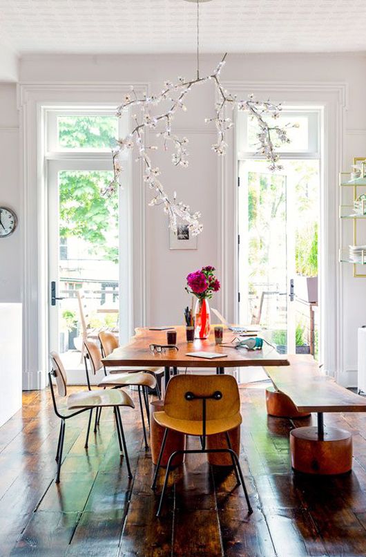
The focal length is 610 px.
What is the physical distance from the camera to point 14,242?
20.1ft

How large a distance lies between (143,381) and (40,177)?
280cm

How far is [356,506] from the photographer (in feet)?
10.2

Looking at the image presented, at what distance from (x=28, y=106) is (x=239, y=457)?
399cm

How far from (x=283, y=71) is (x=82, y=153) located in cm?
217

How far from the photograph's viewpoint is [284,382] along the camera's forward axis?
396cm

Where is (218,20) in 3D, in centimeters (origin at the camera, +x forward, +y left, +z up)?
(511, -30, 217)

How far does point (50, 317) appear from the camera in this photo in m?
6.27

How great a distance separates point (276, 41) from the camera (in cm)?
561

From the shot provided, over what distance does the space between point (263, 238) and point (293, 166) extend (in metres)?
0.85

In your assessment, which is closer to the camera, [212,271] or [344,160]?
[212,271]

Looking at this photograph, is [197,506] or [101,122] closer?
[197,506]

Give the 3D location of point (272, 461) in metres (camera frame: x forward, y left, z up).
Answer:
(3.82, -0.56, -1.15)

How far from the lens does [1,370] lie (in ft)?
15.6

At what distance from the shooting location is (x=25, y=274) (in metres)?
6.02

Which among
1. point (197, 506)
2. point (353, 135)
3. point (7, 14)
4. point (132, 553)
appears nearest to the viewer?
point (132, 553)

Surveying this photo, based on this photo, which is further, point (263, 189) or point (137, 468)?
point (263, 189)

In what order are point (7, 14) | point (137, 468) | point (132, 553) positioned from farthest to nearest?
point (7, 14) > point (137, 468) > point (132, 553)

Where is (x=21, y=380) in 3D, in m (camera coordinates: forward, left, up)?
(5.76, 1.53, -0.97)

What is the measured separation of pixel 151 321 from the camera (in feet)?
19.9

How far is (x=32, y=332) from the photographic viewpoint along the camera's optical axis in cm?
607

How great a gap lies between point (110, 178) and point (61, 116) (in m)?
0.80

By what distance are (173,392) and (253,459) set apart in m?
1.14
